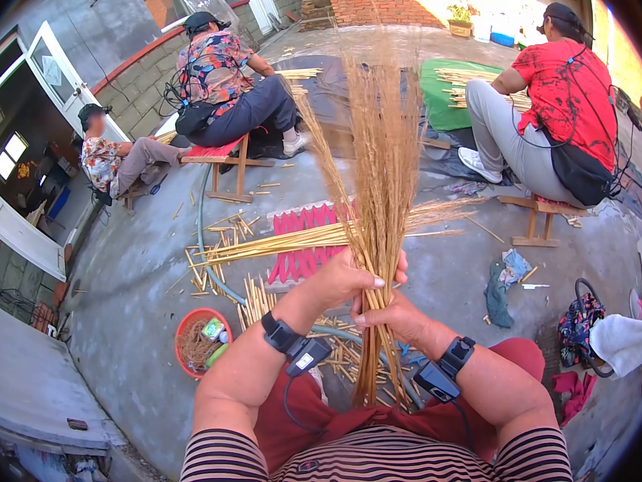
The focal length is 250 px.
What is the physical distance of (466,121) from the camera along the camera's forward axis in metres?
0.996

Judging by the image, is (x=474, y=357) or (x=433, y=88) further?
(x=433, y=88)

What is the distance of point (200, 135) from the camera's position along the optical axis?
98.0 centimetres

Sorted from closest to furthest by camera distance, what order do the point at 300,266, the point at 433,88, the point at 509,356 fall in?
the point at 509,356
the point at 300,266
the point at 433,88

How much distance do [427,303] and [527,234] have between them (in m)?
0.555

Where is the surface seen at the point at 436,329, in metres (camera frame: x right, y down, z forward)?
(0.168, 0.127, 0.312)

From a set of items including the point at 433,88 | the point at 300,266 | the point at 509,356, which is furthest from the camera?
the point at 433,88

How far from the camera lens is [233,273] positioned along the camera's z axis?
3.259ft

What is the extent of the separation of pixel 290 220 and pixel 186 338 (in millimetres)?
638

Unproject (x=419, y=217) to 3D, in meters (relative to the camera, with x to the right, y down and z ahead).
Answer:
(0.256, -0.061, 0.603)

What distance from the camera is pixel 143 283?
1.116 metres

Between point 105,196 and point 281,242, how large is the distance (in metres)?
1.597

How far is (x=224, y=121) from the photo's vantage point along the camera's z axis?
3.030 ft

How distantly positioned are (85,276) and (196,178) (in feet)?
4.382

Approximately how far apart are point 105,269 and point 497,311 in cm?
228.1

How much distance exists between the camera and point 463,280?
2.597ft

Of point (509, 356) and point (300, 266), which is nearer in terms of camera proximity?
point (509, 356)

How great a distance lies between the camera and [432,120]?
1.118m

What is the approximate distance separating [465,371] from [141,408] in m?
1.340

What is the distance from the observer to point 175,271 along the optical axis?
1.099 m

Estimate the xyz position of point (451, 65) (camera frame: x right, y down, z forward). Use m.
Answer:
(0.929, -1.217, 1.215)

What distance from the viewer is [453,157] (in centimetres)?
107.7
